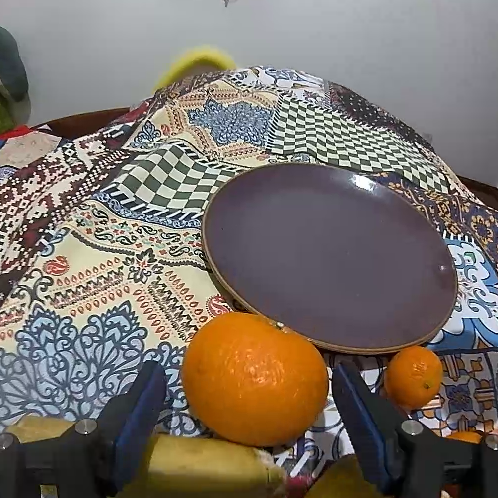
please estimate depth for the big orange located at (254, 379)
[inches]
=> Its depth is about 4.1 in.
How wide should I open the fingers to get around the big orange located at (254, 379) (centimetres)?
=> My estimate is 5.8 cm.
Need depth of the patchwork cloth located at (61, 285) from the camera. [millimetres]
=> Its depth is about 160 mm.
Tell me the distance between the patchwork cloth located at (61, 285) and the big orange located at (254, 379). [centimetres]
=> Around 13.3 cm.
